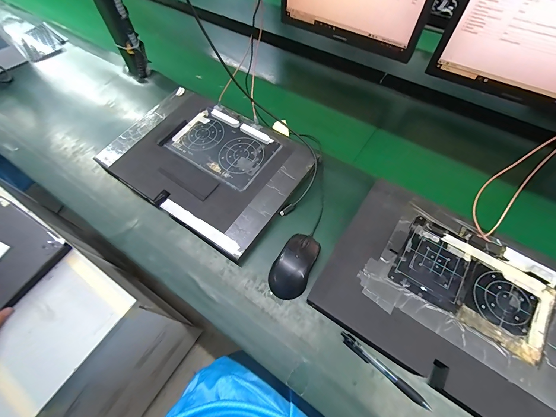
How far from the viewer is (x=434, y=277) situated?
402 mm

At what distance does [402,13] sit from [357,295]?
59.0 cm

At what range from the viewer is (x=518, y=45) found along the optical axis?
1.620 ft

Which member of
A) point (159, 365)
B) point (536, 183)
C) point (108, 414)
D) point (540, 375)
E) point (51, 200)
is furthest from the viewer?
point (51, 200)

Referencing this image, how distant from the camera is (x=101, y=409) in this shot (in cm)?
63.3

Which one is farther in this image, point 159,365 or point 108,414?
point 159,365

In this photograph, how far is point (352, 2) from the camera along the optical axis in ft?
1.940

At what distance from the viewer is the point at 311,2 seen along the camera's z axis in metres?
0.638

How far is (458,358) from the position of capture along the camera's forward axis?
1.159 ft

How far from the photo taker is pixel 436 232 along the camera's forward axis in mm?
434

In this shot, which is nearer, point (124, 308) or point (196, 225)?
point (196, 225)

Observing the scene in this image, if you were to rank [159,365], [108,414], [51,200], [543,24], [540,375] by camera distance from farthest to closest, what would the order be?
1. [51,200]
2. [159,365]
3. [108,414]
4. [543,24]
5. [540,375]

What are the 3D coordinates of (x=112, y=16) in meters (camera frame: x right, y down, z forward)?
(-0.347, -0.402, 0.548)

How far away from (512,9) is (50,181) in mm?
919

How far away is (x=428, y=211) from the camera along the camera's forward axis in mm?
451

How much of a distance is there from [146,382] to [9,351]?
15.42 inches

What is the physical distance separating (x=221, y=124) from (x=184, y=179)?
147 mm

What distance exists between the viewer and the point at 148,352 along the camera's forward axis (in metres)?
0.705

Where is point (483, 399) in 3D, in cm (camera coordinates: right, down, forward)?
(26.3, 24.5, 33.5)

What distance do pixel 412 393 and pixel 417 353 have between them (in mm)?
51

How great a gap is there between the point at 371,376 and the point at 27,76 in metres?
1.000

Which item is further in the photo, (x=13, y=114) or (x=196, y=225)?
(x=13, y=114)

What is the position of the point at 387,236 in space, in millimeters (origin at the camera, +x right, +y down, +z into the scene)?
(182, 46, 433)
